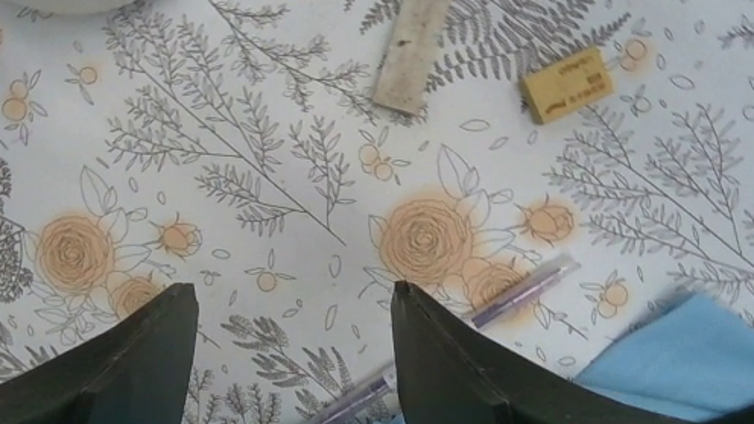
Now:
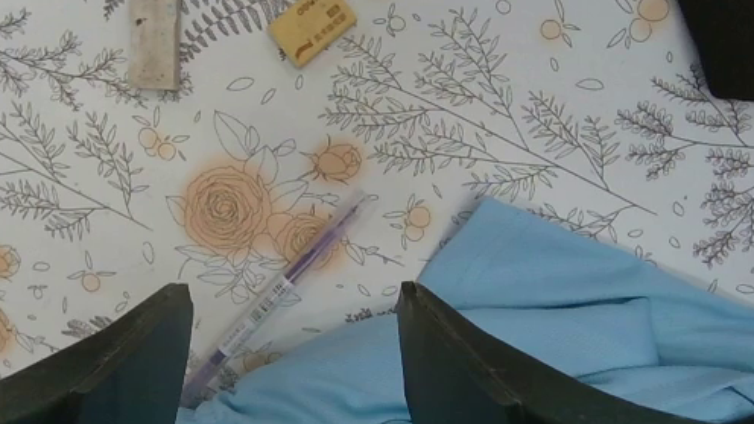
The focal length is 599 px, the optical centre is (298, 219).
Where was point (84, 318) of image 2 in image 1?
[248, 316]
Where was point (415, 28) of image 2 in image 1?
[659, 113]
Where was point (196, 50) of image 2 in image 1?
[441, 84]
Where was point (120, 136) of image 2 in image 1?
[342, 146]
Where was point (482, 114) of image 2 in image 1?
[704, 210]
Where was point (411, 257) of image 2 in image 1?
[597, 333]
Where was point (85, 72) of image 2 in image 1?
[325, 77]
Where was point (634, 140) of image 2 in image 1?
out of view
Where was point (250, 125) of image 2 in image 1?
[472, 166]
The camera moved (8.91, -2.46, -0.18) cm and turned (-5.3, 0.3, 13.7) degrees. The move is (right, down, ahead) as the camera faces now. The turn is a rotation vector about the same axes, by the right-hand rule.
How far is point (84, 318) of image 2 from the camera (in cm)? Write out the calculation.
Match in image 1: (248, 316)
Lens distortion: small
Corrected for the turn = (248, 316) rotated by (5.3, -0.3, -13.7) degrees = (263, 270)
Disparity in x = 263 − 84 = 179 px
Pixels from centre = 263 − 298 = -35 px
Depth = (focal length × move right − pixels from centre × move ahead) / disparity = (599 × 8.91 − (-35) × (-0.18)) / 179 = (5337.09 − 6.3) / 179 = 5330.79 / 179 = 29.8 cm
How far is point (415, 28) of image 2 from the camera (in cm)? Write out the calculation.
Match in image 1: (659, 113)
Lens distortion: small
Corrected for the turn = (659, 113) rotated by (5.3, -0.3, -13.7) degrees = (622, -29)
Disparity in x = 622 − 415 = 207 px
Pixels from centre = 622 − 298 = 324 px
Depth = (focal length × move right − pixels from centre × move ahead) / disparity = (599 × 8.91 − 324 × (-0.18)) / 207 = (5337.09 − (-58.32)) / 207 = 5395.41 / 207 = 26.1 cm
